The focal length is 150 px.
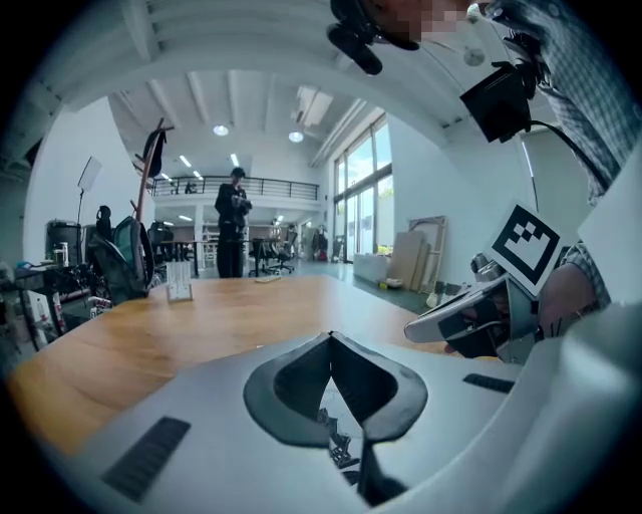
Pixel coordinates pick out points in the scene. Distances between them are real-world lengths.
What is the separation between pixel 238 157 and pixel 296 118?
2.373 meters

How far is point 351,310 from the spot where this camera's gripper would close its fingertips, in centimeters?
37.7

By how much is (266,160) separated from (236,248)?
448.0cm

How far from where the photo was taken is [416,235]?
7.650 feet

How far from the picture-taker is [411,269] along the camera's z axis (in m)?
2.316

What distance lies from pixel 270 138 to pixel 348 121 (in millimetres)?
2810

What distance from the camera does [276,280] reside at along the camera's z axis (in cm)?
82.7

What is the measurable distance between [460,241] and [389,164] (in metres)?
2.354

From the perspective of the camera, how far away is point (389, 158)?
305.9cm

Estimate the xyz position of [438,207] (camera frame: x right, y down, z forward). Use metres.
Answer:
(1.779, -0.806, 2.046)

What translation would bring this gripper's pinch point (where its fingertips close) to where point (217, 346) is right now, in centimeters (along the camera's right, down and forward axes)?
(-22.8, 12.5, 13.0)

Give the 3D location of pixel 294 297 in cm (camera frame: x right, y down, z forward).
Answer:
(-12.7, 15.5, 57.1)

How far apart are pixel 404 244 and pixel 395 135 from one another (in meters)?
2.392

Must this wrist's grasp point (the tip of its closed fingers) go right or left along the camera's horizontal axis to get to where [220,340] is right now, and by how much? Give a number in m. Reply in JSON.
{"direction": "left", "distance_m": 0.235}

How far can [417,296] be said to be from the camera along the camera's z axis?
78.85 inches

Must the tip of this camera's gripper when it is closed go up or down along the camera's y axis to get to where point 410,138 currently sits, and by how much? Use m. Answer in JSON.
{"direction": "up", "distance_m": 2.379}

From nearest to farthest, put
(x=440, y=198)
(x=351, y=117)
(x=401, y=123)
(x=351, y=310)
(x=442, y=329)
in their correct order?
(x=442, y=329) < (x=351, y=310) < (x=440, y=198) < (x=401, y=123) < (x=351, y=117)

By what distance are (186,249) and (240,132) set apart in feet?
13.758

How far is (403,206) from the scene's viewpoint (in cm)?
265.8

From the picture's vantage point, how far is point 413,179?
7.850ft

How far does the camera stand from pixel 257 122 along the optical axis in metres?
3.895

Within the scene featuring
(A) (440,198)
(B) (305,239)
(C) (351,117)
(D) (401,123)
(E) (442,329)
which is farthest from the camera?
(B) (305,239)

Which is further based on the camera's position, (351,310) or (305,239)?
(305,239)

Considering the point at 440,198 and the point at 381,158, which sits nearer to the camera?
the point at 440,198

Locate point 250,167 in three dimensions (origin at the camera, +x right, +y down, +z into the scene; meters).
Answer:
(-2.743, -3.238, 4.624)

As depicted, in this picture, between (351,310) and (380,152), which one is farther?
(380,152)

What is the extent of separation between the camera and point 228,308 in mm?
421
